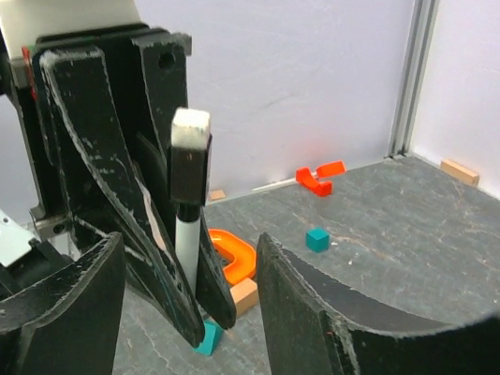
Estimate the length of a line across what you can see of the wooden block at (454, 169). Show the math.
True size ≈ 7.4 cm
Edges: (441, 163), (478, 181)
Apparent size = √((478 - 441)² + (181 - 163)²) = 41 px
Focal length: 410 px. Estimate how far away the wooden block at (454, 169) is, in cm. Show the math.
Distance from the camera = focal length · true size / apparent size = 410 · 7.4 / 41 = 74.0 cm
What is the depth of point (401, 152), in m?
0.913
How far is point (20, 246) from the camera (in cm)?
42.5
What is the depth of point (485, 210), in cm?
66.9
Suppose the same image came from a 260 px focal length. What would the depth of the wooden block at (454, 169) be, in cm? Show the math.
Distance from the camera = focal length · true size / apparent size = 260 · 7.4 / 41 = 46.9 cm
